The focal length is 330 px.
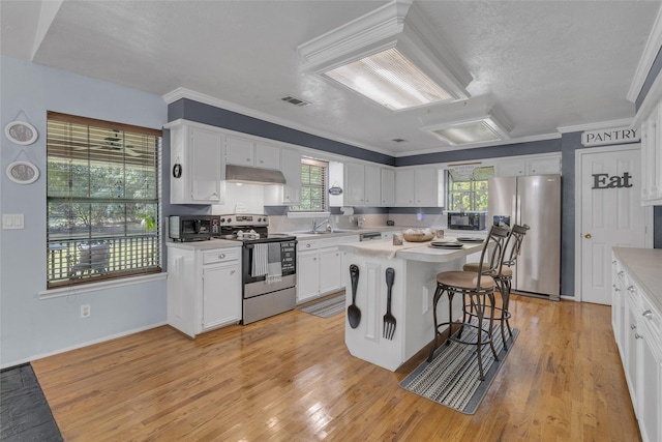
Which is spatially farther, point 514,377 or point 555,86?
point 555,86

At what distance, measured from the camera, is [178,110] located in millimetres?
3494

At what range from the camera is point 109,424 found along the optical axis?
1966 millimetres

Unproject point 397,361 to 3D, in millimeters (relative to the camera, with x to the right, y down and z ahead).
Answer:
(524, 1105, 2566)

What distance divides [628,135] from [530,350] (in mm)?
3344

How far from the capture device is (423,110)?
3943 millimetres

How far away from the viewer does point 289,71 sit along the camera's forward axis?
9.66ft

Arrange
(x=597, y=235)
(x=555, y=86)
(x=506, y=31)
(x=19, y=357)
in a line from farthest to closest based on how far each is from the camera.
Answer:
1. (x=597, y=235)
2. (x=555, y=86)
3. (x=19, y=357)
4. (x=506, y=31)

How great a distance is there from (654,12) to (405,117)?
2.52 meters

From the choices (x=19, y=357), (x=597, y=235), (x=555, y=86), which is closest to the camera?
(x=19, y=357)

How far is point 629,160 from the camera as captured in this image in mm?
4293

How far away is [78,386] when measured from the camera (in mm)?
2391

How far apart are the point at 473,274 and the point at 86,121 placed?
3802 mm

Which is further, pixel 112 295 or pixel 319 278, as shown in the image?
pixel 319 278

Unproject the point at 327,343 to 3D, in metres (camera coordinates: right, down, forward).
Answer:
(-0.03, 1.17, 3.14)

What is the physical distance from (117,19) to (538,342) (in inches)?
171

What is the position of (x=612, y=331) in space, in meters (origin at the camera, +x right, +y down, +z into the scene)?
(2.98, 1.17, 3.46)

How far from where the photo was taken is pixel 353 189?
5852 millimetres

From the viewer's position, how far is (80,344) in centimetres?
305

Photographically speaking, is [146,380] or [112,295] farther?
[112,295]

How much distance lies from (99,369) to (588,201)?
5.97m

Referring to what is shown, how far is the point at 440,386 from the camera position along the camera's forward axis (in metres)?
2.37

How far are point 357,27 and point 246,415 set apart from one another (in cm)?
257
